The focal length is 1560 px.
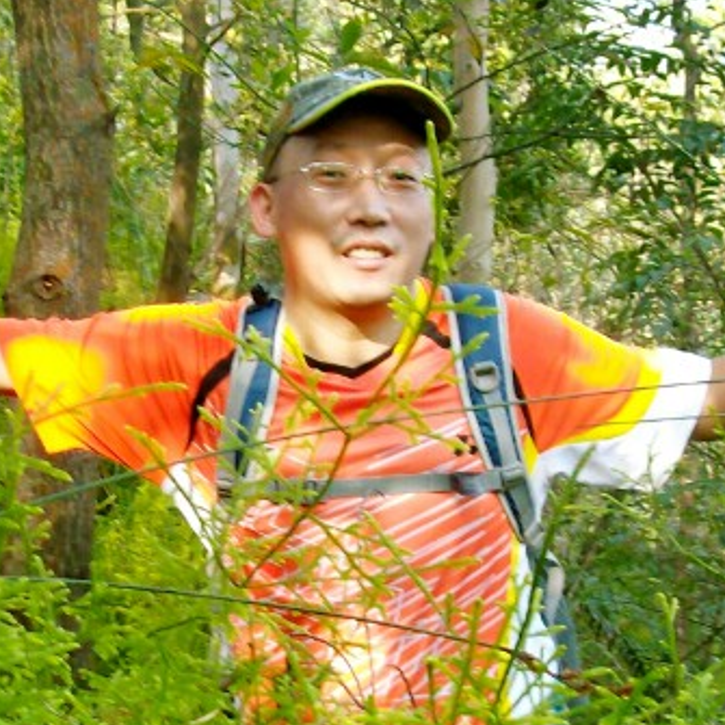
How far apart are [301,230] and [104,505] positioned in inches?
61.6

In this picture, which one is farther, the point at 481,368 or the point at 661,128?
the point at 661,128

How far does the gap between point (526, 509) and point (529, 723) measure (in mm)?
1377

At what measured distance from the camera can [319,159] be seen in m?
2.40

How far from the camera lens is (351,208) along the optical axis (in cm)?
234

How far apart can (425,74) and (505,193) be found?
4.38 ft

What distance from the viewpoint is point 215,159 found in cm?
1021

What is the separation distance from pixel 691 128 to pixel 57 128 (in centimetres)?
377

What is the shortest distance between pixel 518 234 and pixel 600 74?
85 cm

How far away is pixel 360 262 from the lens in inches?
90.2

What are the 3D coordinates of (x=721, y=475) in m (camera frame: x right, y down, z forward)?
(1.33, 0.42, 5.79)

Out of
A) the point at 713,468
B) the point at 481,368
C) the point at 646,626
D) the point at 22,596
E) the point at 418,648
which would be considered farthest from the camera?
the point at 713,468

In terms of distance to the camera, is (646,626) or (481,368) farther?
(646,626)

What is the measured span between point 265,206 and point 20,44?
811mm

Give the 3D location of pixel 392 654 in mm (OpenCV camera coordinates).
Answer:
(35, 336, 1790)

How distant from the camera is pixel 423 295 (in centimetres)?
95

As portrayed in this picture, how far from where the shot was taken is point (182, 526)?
2.46 m

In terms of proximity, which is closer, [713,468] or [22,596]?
[22,596]

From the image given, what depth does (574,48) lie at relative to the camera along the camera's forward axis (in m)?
6.56

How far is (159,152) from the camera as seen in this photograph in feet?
21.8

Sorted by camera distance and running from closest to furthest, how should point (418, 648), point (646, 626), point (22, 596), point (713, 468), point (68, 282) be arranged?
1. point (22, 596)
2. point (418, 648)
3. point (68, 282)
4. point (646, 626)
5. point (713, 468)

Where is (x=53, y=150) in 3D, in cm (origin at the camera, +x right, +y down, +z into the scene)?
(-60, -41, 303)

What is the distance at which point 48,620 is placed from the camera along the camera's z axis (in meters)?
0.87
